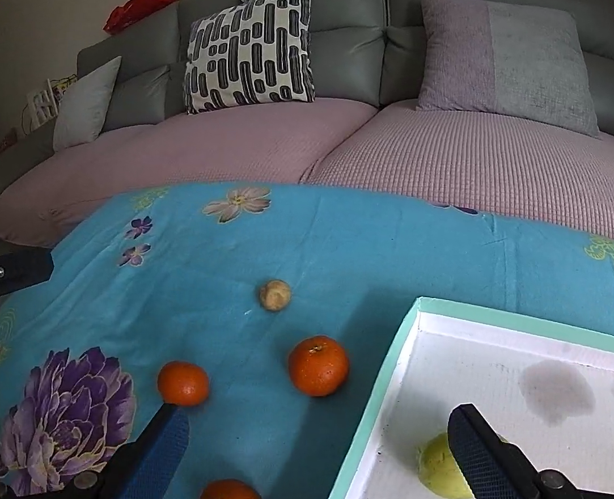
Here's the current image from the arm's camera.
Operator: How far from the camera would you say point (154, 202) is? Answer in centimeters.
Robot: Roughly 46.8 cm.
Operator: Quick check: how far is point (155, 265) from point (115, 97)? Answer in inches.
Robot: Estimated: 49.9 in.
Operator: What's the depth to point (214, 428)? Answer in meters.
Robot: Close to 0.194 m.
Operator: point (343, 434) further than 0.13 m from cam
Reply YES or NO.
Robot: YES
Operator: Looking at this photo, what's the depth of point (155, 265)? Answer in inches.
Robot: Approximately 13.8 in.
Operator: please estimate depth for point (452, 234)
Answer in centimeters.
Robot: I'd estimate 31.5 cm.
